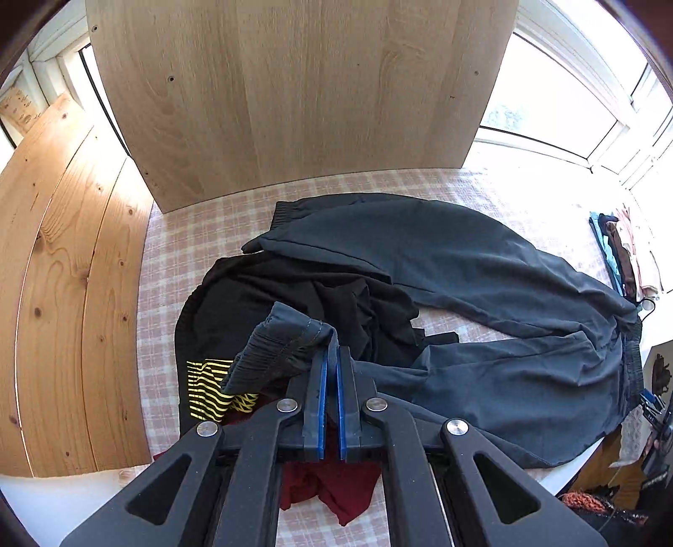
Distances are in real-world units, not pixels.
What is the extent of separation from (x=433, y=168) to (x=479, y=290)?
245mm

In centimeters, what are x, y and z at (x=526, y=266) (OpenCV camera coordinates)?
(31.5, -2.8, 33.2)

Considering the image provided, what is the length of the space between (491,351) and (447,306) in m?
0.09

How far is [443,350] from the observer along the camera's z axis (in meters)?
0.29

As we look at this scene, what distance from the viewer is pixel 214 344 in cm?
24.3

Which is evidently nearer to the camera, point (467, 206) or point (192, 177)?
point (192, 177)

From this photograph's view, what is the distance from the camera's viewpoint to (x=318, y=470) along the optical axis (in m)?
0.20

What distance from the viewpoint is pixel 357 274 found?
0.28 m

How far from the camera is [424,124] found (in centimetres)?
32.5

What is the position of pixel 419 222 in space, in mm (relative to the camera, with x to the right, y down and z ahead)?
(120, -85, 336)

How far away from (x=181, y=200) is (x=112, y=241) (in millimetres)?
128

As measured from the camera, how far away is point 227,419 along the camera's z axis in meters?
0.22

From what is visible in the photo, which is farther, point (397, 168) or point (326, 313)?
point (397, 168)

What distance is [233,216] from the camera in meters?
0.35

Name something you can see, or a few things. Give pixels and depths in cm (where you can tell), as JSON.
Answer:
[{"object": "checked cloth", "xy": [177, 253], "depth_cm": 32.1}, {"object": "trouser cuff", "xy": [286, 337]}, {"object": "black shirt", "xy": [261, 295], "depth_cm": 24.5}, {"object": "wooden panel", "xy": [295, 93], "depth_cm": 24.6}]

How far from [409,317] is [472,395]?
139 millimetres

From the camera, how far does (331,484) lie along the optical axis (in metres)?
0.20

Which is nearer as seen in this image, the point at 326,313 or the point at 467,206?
the point at 326,313
